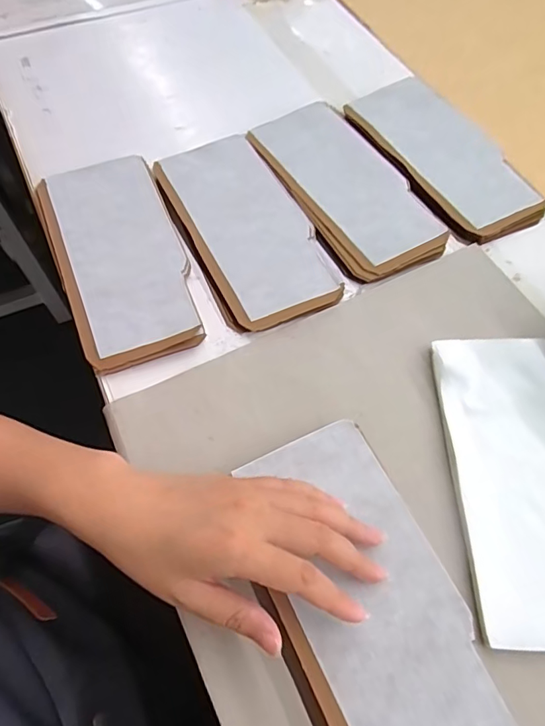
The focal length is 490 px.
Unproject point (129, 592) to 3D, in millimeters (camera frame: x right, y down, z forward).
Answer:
(-135, 217, 468)

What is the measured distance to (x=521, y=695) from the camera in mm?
288

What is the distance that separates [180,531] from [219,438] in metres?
0.110

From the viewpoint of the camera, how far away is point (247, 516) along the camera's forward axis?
280 mm

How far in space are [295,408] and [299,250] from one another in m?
0.152

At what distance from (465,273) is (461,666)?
12.12 inches

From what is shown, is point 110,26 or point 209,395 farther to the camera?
point 110,26

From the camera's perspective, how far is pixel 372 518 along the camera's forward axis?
1.071 feet

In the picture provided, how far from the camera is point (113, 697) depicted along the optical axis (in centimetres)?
36.0

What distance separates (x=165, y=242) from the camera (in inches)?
17.47

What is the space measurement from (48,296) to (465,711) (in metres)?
1.142

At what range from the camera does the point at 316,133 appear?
527mm

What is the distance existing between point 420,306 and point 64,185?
0.351 metres

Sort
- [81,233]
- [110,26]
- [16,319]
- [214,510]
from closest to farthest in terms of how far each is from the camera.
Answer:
[214,510], [81,233], [110,26], [16,319]

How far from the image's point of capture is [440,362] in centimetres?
38.8

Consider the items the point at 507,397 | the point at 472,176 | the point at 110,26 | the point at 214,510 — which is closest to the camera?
the point at 214,510

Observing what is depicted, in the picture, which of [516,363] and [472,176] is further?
[472,176]

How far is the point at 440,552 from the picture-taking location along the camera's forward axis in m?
0.328

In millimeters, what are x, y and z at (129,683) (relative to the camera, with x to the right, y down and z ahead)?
(-108, 243, 373)

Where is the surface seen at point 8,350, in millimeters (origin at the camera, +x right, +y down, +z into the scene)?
(-629, -31, 1178)

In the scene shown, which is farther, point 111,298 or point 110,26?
point 110,26

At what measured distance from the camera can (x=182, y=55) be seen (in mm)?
608

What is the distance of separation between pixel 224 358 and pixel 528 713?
0.989 ft
